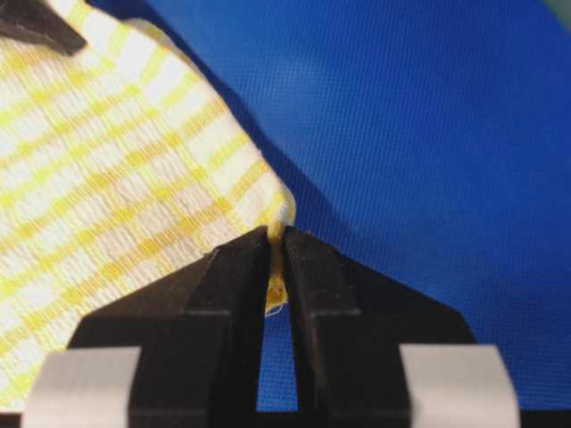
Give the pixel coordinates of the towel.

<107, 197>

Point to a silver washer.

This image doesn't seem to have a silver washer in it.

